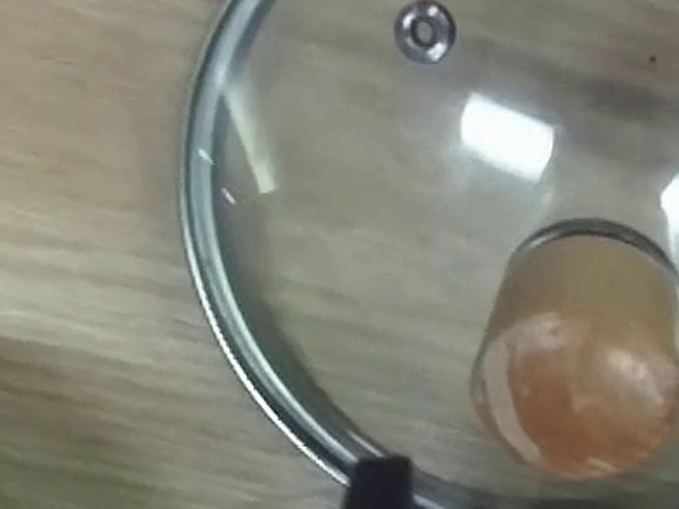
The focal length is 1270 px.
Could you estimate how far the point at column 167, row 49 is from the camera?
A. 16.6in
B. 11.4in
B. 11.4in
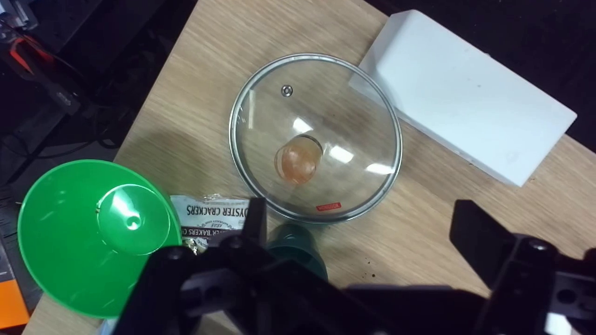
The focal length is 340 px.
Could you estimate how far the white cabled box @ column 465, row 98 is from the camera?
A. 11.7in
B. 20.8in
A. 11.7in
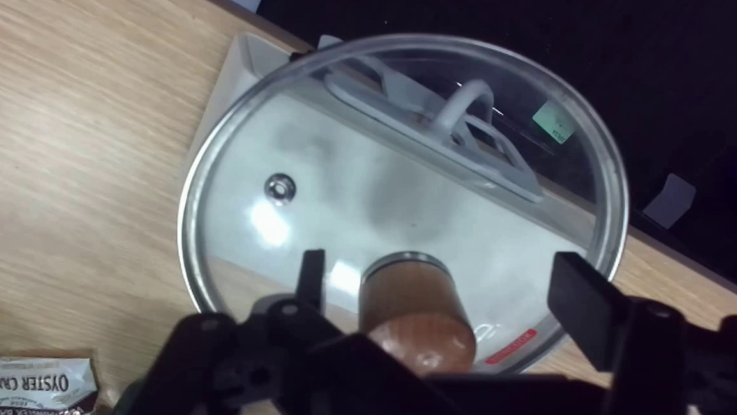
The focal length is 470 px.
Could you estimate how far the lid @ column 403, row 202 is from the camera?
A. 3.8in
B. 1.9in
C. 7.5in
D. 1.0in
C. 7.5in
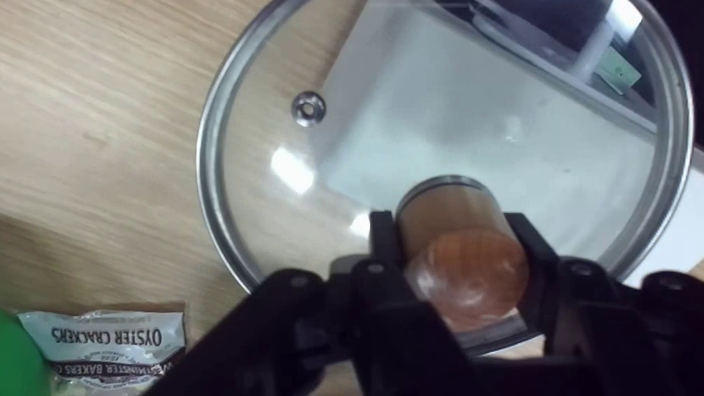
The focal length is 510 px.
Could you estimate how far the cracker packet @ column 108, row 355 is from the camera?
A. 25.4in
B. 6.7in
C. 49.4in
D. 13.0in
D. 13.0in
